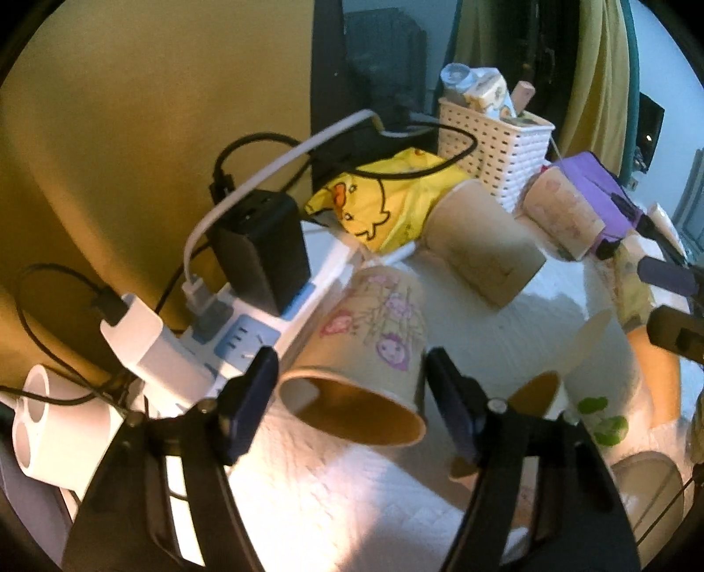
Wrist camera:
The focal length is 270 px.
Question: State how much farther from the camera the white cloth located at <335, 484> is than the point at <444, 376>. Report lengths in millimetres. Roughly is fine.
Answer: 23 mm.

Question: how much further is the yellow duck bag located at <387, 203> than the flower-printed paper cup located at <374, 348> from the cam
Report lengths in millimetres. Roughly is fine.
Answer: 73 mm.

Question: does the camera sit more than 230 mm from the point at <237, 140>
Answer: No.

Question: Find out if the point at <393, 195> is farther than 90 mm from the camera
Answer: Yes.

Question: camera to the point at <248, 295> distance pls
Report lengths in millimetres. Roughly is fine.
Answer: 152 mm.

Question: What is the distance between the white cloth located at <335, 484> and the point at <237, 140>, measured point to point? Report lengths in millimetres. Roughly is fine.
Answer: 177 mm.

